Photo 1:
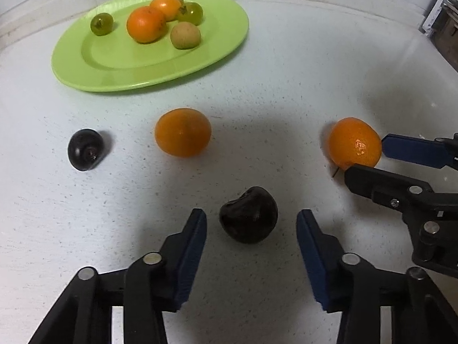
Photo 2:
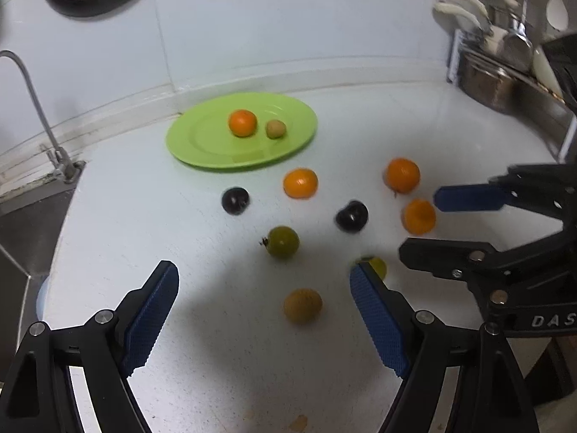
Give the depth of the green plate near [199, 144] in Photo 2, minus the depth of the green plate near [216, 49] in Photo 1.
16.7 cm
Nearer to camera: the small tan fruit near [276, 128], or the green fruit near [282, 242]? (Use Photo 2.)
the green fruit
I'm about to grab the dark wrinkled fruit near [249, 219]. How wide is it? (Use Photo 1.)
approx. 3.0 cm
